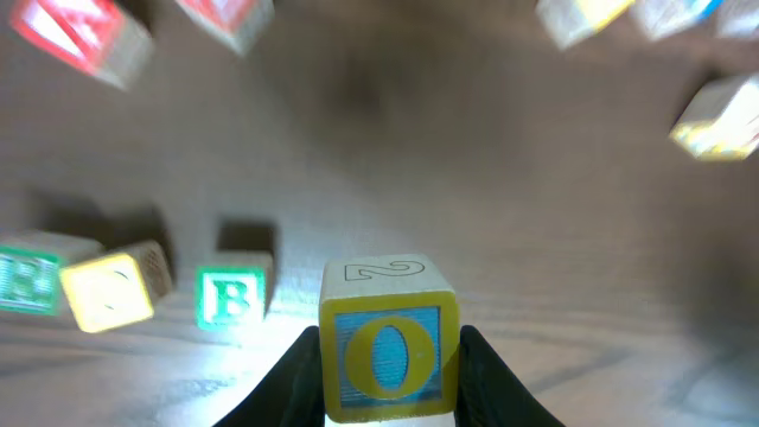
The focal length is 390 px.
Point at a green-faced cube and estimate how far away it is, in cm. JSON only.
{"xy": [230, 292], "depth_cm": 17.6}
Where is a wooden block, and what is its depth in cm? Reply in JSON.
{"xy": [388, 307], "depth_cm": 8.1}
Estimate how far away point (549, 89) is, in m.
0.219
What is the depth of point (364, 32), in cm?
20.0
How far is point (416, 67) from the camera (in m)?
0.206
